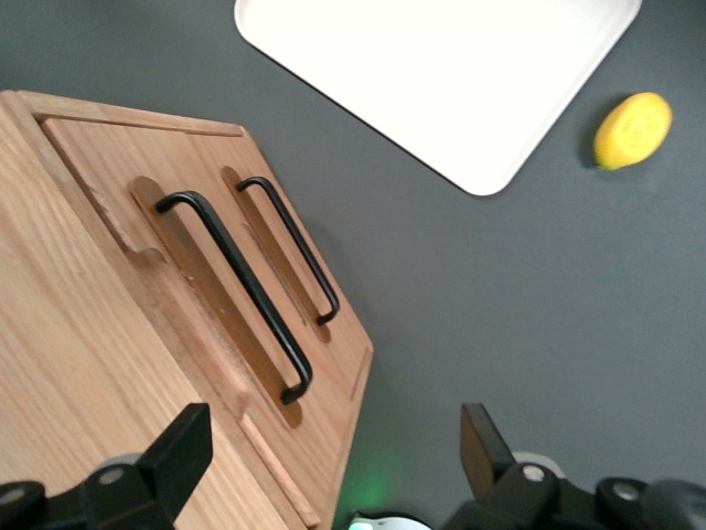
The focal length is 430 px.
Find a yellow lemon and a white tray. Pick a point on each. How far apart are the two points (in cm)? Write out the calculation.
Yellow lemon: pixel (631, 133), depth ≈ 43.6 cm
White tray: pixel (464, 82), depth ≈ 48.2 cm
Difference in the image plane ≈ 17.6 cm
Depth difference = 48.2 − 43.6 = 4.6 cm
Distance = √(difference in the image plane² + depth difference²) = √(17.6² + 4.6²) = 18.2 cm
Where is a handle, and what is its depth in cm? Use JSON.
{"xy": [194, 199], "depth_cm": 27.6}
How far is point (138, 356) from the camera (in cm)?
24.8
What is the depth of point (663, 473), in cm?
57.4
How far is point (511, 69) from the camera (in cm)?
47.1
